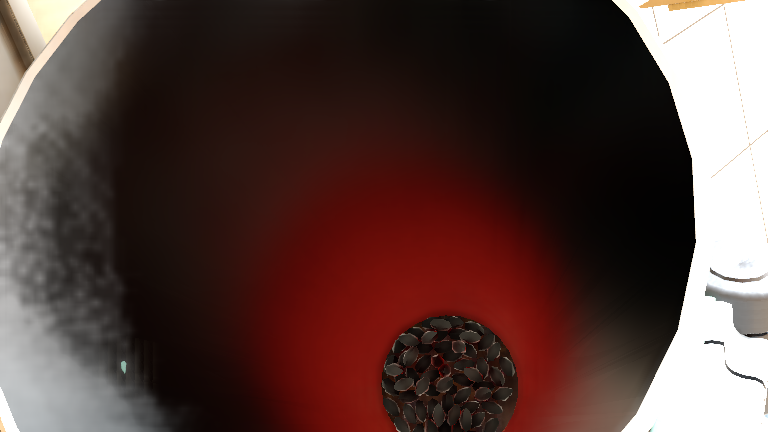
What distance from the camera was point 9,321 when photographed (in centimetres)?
9.7

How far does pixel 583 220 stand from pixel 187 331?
91 mm

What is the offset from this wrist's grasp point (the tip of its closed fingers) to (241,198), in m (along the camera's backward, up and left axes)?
(-0.012, 0.010, 0.035)

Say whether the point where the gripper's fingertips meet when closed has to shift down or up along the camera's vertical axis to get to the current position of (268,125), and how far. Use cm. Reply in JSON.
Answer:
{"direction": "up", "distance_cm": 2.7}

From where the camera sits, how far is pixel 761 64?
7.827ft

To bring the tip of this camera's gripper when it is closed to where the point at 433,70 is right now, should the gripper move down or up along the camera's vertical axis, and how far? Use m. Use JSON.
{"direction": "up", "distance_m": 0.037}

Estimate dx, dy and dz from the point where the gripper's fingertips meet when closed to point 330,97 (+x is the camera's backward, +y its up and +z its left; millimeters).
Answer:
(-1, 34, 12)

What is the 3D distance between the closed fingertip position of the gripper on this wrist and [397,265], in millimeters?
127

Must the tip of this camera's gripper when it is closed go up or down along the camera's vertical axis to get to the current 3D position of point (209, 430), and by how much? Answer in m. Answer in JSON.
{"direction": "down", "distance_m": 0.038}

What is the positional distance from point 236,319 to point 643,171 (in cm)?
11.8

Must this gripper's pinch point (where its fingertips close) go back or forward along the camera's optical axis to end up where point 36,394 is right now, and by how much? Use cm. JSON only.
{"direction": "back", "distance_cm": 6.4}

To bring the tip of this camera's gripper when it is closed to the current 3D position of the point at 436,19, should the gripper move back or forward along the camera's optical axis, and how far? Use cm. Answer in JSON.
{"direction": "back", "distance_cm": 2.9}

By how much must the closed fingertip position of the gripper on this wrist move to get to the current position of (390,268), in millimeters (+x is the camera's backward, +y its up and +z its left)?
(-127, -16, -4)

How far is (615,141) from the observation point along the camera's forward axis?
0.112 meters

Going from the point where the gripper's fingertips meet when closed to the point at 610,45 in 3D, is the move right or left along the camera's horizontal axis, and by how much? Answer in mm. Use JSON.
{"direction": "right", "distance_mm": 34}

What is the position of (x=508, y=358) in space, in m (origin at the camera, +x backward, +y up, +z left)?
(-0.379, -0.079, -0.069)

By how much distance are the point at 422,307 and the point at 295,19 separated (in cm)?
25.0

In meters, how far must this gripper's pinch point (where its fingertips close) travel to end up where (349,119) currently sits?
0.033

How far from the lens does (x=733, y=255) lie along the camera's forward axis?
0.106 meters

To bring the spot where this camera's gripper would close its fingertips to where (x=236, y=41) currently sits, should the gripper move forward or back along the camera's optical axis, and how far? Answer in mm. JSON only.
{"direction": "back", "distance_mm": 27}
